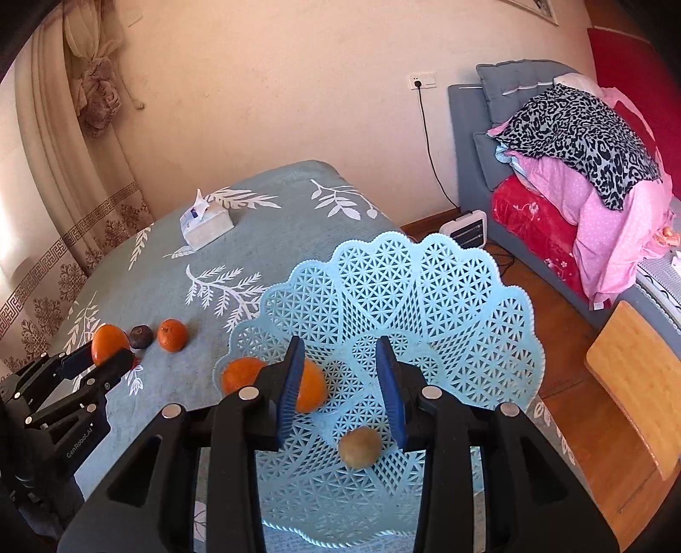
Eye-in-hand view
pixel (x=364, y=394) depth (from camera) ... 17.5 cm.
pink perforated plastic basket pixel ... Pink perforated plastic basket not found.
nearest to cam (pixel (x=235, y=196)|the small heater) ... Pixel (x=235, y=196).
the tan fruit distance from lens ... 12.9 cm.
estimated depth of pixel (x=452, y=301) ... 17.9 cm.
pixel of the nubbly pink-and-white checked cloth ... Not in frame.
